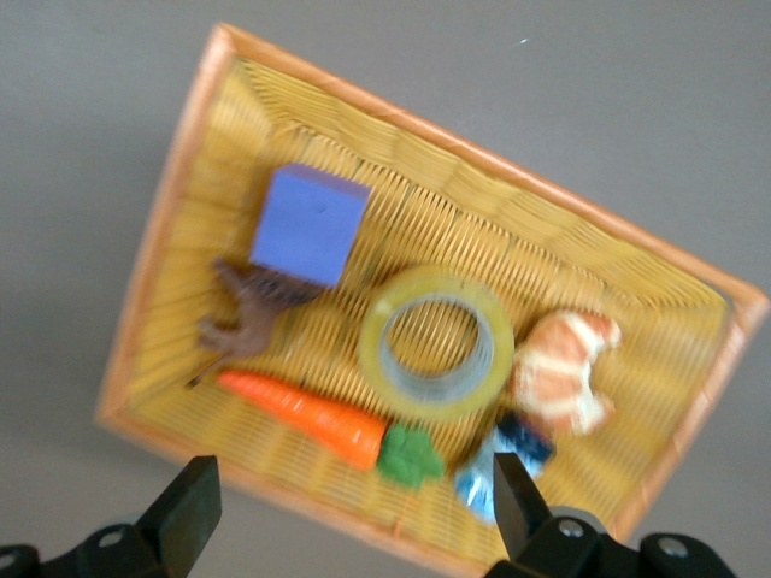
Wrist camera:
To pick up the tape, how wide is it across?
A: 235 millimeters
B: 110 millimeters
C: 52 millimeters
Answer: B
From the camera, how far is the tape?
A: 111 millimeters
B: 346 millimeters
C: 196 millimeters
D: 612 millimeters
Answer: B
